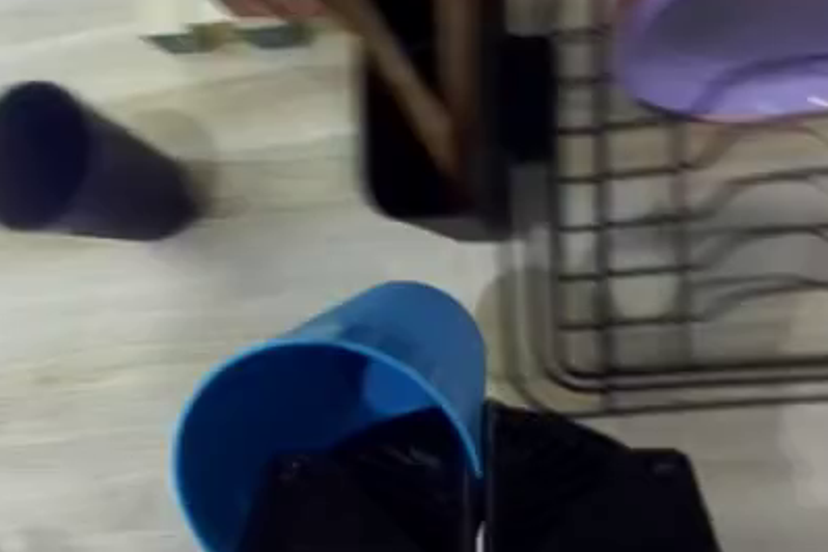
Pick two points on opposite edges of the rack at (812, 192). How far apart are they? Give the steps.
True size ≈ 17.4 cm
Edge pixels: (812, 59), (812, 399)
Size in pixels = 399 - 59 = 340 px
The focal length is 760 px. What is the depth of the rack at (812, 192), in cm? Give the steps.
Distance from the camera = focal length * true size / size in pixels = 760 * 17.4 / 340 = 38.9 cm
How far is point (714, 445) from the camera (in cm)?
41.6
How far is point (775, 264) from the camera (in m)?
0.410
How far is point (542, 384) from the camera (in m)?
0.432
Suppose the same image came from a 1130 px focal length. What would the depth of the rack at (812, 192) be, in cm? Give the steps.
Distance from the camera = focal length * true size / size in pixels = 1130 * 17.4 / 340 = 57.8 cm
